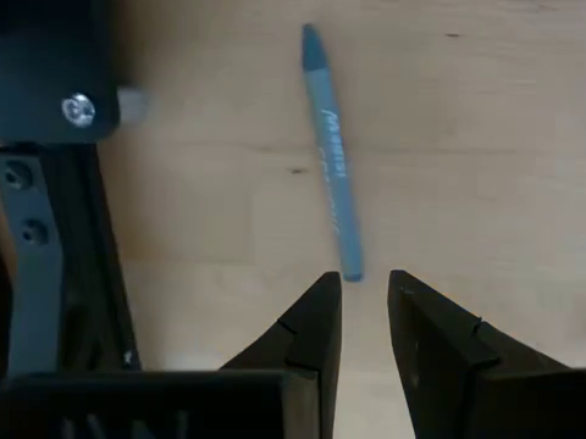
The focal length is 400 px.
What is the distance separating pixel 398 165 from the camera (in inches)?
5.26

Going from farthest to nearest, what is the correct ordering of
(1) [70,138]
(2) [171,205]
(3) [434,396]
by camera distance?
(2) [171,205]
(1) [70,138]
(3) [434,396]

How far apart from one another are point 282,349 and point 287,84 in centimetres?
9.3

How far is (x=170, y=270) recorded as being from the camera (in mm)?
167

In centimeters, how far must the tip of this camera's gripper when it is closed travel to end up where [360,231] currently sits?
4.1

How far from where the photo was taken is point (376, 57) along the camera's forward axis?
12.3cm

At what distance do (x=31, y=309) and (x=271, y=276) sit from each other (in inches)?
3.31

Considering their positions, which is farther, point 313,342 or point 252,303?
point 252,303

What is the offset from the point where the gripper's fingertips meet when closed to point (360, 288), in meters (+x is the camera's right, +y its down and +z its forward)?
(0.008, 0.007, 0.046)

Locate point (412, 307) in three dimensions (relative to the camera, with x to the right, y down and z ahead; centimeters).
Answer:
(2.5, 1.8, 8.0)

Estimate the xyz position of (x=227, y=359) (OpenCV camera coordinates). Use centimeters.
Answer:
(-2.9, 6.3, 18.0)

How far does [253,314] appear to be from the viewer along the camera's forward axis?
16.8 cm

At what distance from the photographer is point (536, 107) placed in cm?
11.9

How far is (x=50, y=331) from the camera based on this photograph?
14.1 cm

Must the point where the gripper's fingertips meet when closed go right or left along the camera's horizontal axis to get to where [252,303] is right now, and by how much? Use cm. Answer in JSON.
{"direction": "left", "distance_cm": 3.6}

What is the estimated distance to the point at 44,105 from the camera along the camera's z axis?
125 mm

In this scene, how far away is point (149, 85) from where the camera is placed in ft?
0.458

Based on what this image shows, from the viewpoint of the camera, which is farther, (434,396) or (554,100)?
(554,100)

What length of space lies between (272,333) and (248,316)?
102 millimetres

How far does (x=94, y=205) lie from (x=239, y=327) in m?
0.075

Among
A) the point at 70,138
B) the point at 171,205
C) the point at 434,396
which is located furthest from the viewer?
the point at 171,205

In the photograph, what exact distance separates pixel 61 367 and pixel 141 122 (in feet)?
0.291

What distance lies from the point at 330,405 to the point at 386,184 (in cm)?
8.2

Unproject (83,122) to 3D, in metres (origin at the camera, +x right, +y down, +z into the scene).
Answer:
(-0.064, -0.030, 0.126)

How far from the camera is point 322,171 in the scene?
5.49 inches

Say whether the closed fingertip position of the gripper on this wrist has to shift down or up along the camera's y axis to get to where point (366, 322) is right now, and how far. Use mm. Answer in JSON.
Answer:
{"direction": "down", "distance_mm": 22}
